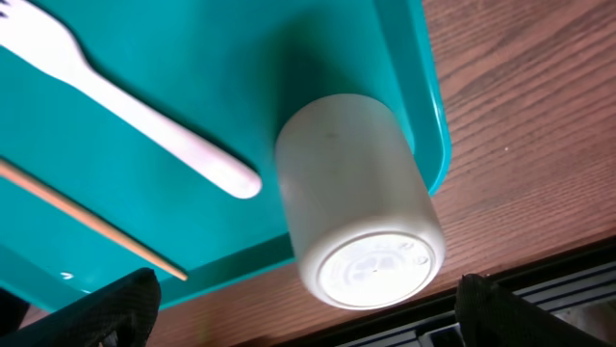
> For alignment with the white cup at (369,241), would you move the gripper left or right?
right
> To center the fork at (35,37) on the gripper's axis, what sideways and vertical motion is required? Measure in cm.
left: 11.6 cm, then up: 6.6 cm
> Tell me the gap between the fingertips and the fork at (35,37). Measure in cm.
approx. 15.3 cm
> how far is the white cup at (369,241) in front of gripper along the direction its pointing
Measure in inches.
approx. 0.6 in
